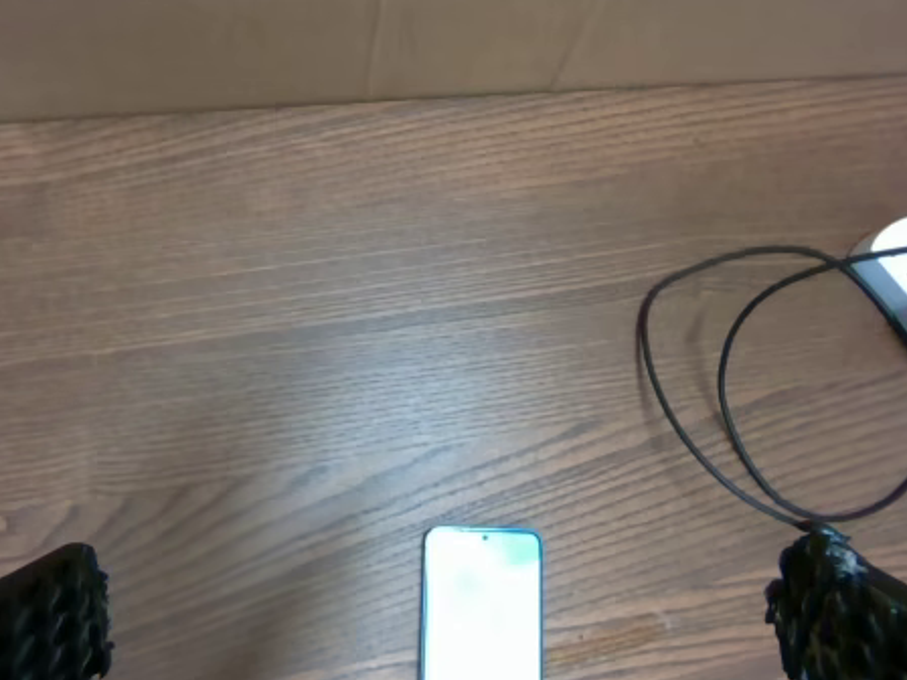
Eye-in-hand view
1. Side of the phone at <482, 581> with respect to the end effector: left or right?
right
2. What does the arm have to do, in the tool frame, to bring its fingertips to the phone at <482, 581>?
right by 38 mm, then down by 240 mm, then forward by 234 mm
